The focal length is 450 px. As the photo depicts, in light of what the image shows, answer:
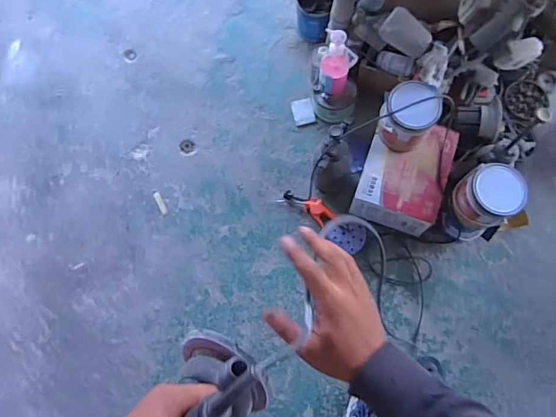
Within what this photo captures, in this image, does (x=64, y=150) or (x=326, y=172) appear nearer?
(x=326, y=172)

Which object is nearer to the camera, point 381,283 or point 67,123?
point 381,283

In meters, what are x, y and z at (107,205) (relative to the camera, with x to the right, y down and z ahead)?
(-0.592, -0.011, 1.588)

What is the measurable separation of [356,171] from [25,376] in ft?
4.129

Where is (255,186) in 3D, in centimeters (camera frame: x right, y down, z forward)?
(-7.6, -7.6, 158.1)

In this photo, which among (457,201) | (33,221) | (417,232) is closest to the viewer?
(457,201)

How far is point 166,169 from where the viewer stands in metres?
1.614

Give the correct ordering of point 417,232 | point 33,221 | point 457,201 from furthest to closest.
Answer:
point 33,221 > point 417,232 > point 457,201

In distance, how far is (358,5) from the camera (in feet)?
4.873

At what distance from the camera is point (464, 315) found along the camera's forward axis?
4.626ft

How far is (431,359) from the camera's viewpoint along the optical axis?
1.377 metres

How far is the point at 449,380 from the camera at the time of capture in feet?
4.431

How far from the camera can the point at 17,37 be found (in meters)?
1.802

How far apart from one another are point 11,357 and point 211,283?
681mm

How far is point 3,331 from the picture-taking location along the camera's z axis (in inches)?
59.42

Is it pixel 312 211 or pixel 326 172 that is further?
pixel 312 211

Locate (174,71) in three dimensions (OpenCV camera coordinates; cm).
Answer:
(-39.7, -52.9, 175.2)

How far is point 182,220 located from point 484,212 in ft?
3.130

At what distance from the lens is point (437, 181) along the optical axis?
1.344 metres

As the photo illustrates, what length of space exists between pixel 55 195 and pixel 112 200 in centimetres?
20.9

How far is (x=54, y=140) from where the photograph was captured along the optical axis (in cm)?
166.1

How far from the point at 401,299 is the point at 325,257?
102.6 centimetres

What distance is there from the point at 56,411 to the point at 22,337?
0.866 ft
